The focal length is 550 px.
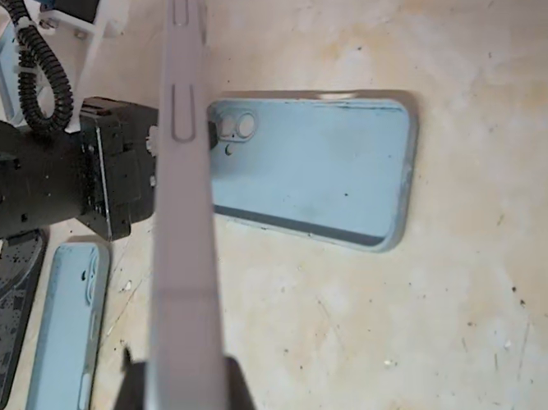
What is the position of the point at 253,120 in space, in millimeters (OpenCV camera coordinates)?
(-15, -53, 362)

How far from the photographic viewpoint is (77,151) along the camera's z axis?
294 millimetres

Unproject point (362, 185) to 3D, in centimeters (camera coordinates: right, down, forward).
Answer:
(4.5, -1.2, 30.9)

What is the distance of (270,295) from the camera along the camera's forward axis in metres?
0.332

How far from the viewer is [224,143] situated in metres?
0.375

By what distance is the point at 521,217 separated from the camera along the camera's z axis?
0.261 metres

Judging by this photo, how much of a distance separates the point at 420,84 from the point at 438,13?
3.7cm

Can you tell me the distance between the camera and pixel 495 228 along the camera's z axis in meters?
0.267

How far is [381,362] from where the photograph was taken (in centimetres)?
28.8

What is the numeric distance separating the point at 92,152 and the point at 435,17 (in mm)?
195

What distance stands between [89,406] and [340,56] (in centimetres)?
28.9

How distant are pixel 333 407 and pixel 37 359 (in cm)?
27.1

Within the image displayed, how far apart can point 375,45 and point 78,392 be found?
0.312 meters

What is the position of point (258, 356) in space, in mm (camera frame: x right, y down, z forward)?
(-12, 76, 330)

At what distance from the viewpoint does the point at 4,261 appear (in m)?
0.518

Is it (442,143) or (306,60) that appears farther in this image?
(306,60)

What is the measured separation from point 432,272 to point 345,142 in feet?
0.258

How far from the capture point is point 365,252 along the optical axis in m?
0.302

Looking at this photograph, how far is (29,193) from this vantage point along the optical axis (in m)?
0.280
